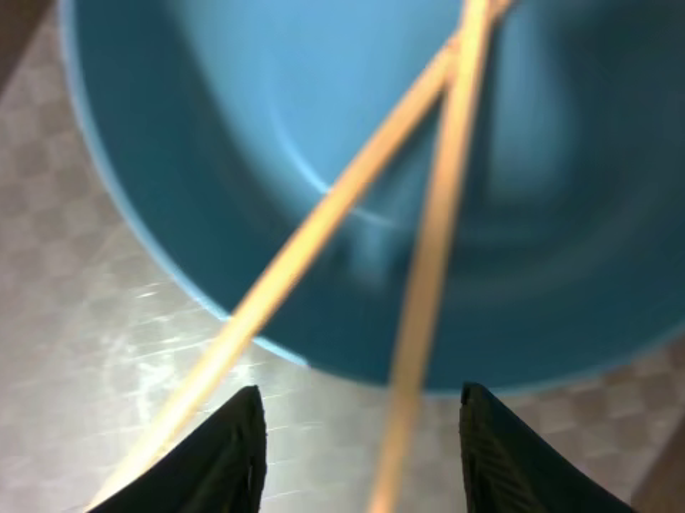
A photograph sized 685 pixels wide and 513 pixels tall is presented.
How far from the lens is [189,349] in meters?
0.172

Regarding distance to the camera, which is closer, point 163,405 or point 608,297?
point 608,297

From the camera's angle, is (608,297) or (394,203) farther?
(394,203)

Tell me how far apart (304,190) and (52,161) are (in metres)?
0.095

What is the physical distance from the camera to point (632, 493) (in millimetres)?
166

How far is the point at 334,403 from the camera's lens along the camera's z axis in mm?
171

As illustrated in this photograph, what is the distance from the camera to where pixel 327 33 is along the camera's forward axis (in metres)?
0.161

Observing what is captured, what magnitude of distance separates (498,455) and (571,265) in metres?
0.095

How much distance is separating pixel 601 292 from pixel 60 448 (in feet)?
0.649

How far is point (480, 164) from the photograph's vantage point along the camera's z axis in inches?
6.37

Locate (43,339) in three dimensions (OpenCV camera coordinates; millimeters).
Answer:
(-112, 31, 175)

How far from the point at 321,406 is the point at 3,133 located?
15.5 cm

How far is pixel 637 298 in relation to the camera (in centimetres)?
12.6

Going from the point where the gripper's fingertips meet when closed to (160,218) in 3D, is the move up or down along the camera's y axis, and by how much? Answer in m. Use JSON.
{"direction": "up", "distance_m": 0.045}

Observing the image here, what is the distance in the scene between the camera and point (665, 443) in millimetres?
165

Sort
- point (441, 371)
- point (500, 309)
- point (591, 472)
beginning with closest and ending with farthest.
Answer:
point (441, 371), point (500, 309), point (591, 472)

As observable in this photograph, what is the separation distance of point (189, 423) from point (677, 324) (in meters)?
0.159

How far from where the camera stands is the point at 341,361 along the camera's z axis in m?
0.122

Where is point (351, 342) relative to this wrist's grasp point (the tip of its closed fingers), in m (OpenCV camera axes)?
(0.001, -0.010, 0.035)

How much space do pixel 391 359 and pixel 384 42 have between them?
0.109 m

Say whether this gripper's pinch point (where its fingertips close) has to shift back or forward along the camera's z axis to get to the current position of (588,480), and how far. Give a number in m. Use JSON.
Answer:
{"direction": "back", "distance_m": 0.037}

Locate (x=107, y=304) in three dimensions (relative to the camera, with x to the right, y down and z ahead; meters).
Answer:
(-0.087, 0.018, 0.173)

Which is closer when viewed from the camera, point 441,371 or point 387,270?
point 441,371

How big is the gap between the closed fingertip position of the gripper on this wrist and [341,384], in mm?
76

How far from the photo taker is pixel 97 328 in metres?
0.174

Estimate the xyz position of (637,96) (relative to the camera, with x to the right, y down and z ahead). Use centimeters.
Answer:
(9.8, -5.3, 15.0)

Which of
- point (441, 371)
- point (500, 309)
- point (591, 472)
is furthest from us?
point (591, 472)
